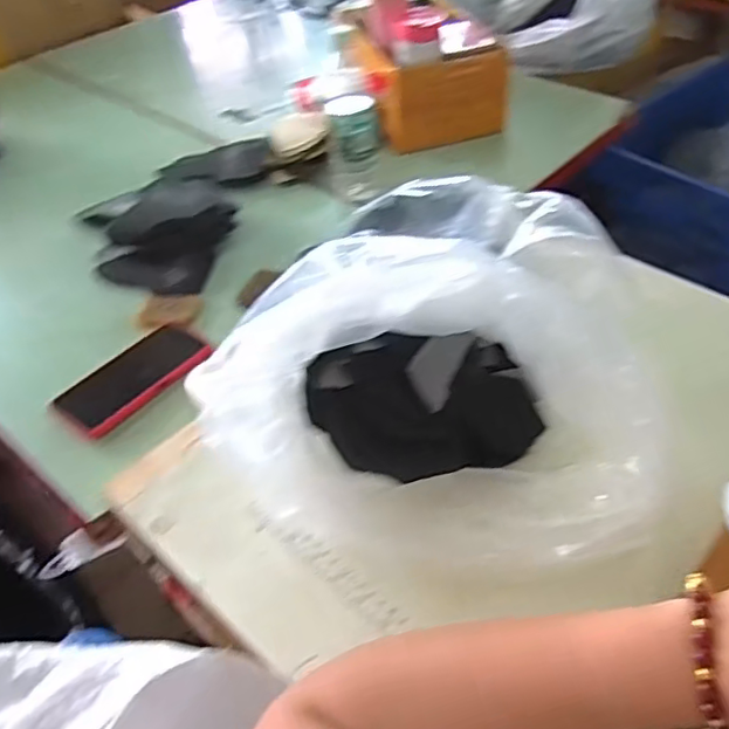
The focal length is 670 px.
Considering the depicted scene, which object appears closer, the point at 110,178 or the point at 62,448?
the point at 62,448

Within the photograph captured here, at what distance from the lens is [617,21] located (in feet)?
4.054

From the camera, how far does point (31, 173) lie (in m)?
1.115

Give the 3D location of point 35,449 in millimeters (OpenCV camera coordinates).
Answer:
(-322, 84, 688)

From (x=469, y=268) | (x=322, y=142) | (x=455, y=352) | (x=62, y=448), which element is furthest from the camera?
(x=322, y=142)

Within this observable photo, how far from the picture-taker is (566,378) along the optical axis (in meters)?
0.447

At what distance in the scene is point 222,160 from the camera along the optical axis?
1032 millimetres

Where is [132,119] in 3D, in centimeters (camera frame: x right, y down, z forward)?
(-40.1, -42.7, 119.4)

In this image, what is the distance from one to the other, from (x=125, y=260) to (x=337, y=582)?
0.575m

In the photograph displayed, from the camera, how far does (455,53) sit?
98.7 centimetres

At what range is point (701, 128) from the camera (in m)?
1.485

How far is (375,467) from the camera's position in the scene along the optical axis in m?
0.491

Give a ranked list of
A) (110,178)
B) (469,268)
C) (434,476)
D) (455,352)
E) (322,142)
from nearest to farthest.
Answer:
(469,268)
(434,476)
(455,352)
(322,142)
(110,178)

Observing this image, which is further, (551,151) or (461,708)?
(551,151)

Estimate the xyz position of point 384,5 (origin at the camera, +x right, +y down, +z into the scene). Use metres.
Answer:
(0.031, -0.536, 0.988)

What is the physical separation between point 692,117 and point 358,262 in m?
1.379

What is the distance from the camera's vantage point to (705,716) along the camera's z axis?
278 mm

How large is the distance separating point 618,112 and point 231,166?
2.141ft

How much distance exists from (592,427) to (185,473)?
0.331 metres

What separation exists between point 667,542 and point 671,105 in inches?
54.11

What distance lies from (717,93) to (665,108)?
114 mm

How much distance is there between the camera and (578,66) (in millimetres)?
1303

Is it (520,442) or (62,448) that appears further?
(62,448)
